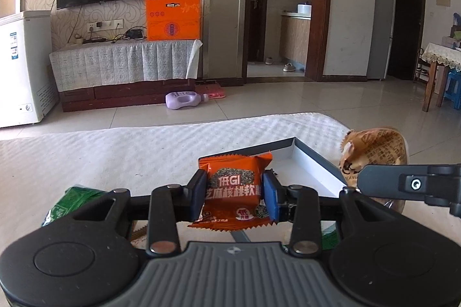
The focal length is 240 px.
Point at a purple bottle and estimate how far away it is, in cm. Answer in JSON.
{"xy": [185, 100], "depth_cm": 181.5}
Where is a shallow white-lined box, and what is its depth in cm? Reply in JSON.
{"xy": [313, 167], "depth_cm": 37.1}
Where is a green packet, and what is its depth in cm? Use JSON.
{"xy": [71, 202], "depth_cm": 19.4}
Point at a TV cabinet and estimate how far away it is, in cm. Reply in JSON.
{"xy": [122, 68], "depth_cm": 168.8}
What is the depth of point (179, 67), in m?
1.819
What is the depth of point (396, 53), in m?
3.675
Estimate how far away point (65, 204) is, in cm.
19.1
